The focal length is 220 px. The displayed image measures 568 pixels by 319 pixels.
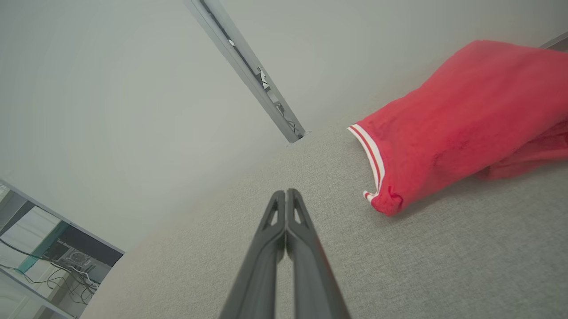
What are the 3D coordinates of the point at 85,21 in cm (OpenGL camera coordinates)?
(-55.5, 43.6, -58.1)

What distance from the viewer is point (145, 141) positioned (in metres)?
0.77

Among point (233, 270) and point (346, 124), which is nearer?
point (233, 270)

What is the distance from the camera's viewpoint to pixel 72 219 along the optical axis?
93.2 centimetres

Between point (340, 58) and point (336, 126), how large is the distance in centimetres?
35.2

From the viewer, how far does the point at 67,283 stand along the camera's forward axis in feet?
4.38

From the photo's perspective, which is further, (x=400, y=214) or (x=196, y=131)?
(x=196, y=131)

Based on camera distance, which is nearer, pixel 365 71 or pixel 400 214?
pixel 400 214

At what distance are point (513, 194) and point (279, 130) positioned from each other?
0.66 metres

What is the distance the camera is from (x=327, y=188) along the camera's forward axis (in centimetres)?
30.2

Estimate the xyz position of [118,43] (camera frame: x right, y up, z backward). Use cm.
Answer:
(-47.9, 38.6, -61.6)

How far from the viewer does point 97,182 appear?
2.770 feet

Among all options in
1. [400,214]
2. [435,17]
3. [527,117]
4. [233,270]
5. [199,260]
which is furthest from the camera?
[435,17]

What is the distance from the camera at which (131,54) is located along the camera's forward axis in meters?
0.63

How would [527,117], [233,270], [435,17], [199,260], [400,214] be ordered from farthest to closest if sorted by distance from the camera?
[435,17]
[199,260]
[233,270]
[400,214]
[527,117]

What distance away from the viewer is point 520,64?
0.630 feet

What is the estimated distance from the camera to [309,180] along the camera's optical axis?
1.108 feet

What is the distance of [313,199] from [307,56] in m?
0.53

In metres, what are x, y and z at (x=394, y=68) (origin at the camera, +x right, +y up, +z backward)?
(0.340, 0.334, -0.667)

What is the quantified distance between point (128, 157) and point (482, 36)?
3.974ft

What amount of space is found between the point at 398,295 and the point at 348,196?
0.399 ft

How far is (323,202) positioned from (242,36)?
22.82 inches

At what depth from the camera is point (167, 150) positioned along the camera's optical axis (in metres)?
0.79
